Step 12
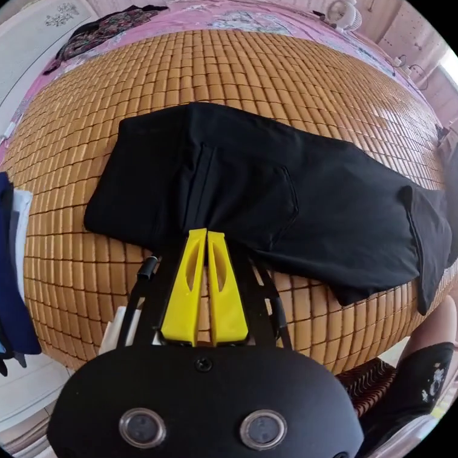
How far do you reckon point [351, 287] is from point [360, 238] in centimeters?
8.0

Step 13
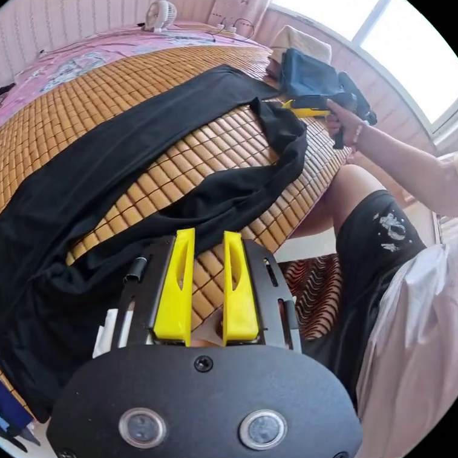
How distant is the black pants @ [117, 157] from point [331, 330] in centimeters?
59.6

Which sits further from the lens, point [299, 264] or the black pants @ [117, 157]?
point [299, 264]

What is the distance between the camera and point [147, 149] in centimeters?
31.4

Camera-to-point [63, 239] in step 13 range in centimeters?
21.3

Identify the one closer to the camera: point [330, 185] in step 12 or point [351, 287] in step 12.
point [351, 287] in step 12

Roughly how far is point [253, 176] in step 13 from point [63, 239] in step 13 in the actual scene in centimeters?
40.8

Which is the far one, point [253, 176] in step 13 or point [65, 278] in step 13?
point [253, 176] in step 13

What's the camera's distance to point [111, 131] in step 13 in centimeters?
30.4

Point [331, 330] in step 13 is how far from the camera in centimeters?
30.2

